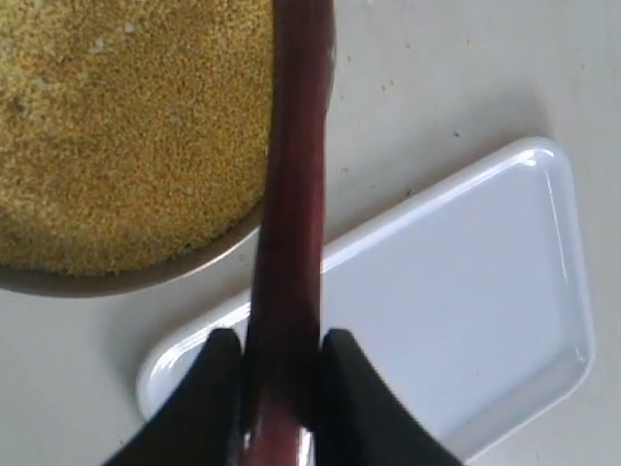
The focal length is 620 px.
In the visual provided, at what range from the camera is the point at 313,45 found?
0.356ft

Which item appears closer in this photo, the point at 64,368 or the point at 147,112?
the point at 147,112

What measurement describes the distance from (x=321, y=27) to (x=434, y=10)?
8.16 inches

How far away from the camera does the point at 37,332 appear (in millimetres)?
274

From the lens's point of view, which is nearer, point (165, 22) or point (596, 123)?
point (165, 22)

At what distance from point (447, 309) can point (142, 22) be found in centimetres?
24.7

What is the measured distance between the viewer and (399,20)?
0.953ft

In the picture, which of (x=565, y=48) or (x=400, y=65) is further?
(x=565, y=48)

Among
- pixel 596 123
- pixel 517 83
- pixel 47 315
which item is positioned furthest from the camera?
pixel 596 123

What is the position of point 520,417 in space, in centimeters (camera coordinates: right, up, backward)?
(13.7, -12.1, -42.6)

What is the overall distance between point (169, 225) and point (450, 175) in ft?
0.57

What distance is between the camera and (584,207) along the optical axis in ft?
1.27

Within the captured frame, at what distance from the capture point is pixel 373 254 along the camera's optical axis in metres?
0.34

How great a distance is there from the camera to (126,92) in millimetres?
204

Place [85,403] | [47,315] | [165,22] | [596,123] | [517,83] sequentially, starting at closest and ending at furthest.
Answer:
1. [165,22]
2. [47,315]
3. [85,403]
4. [517,83]
5. [596,123]

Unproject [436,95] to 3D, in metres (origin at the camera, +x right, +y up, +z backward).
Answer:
(0.063, 0.069, -0.314)

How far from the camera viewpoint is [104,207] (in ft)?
0.68

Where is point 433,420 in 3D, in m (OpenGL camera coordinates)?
(0.077, -0.118, -0.404)

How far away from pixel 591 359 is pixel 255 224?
310mm

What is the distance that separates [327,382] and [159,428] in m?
0.03

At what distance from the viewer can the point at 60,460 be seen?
0.30 metres

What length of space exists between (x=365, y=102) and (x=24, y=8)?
0.530 ft

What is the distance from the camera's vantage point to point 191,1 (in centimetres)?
19.9
